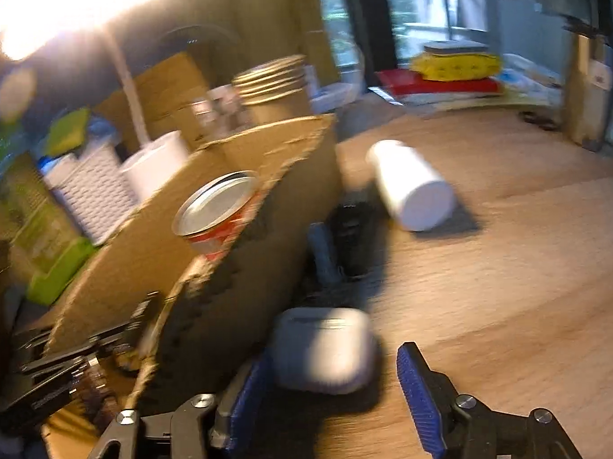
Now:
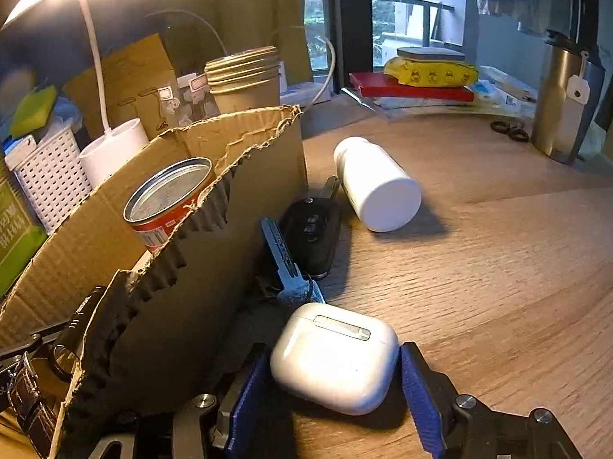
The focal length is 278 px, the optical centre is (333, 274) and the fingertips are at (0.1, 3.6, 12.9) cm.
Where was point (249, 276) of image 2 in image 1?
[295, 278]
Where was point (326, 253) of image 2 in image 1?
[363, 255]
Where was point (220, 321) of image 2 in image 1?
[269, 319]
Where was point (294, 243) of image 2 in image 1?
[335, 246]
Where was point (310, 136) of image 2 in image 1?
[344, 139]
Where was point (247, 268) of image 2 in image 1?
[293, 271]
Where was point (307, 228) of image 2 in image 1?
[345, 232]
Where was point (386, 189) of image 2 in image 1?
[419, 192]
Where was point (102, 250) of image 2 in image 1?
[155, 259]
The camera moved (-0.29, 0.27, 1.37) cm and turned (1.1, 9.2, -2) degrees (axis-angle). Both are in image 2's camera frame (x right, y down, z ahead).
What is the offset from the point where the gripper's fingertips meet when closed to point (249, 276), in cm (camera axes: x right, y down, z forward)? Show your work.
Same point in image 1: (295, 278)
Lens distortion: small
With the camera's turn undone = (295, 278) rotated by (-1.1, -9.2, 2) degrees = (248, 281)
Disparity in y = 281 - 276 = 5 px, too small to triangulate
Depth by eye ≈ 14.4 cm
Right of the camera = (x - centre x) · depth / focal length = (249 - 333) · 14.4 / 278 = -4.4 cm
Down from the camera = (y - centre y) · depth / focal length = (276 - 274) · 14.4 / 278 = 0.1 cm
From the fingertips = (right, down, depth) - fingertips = (-4.4, 0.1, 14.4) - (0.1, 3.6, 12.9) = (-4.5, -3.5, 1.5) cm
Between the fingers? no
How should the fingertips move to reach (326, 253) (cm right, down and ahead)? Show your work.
Same point in image 1: (363, 255)
Lens distortion: small
With the camera's turn undone = (363, 255) rotated by (-1.1, -9.2, 2) degrees = (319, 261)
Disparity in y = 261 - 253 = 8 px, too small to triangulate
Depth by eye ≈ 15.0 cm
Right of the camera = (x - centre x) · depth / focal length = (326 - 333) · 15.0 / 278 = -0.4 cm
Down from the camera = (y - centre y) · depth / focal length = (253 - 274) · 15.0 / 278 = -1.1 cm
From the fingertips = (right, down, depth) - fingertips = (-0.4, -1.1, 15.0) - (0.1, 3.6, 12.9) = (-0.5, -4.7, 2.1) cm
Between the fingers? no
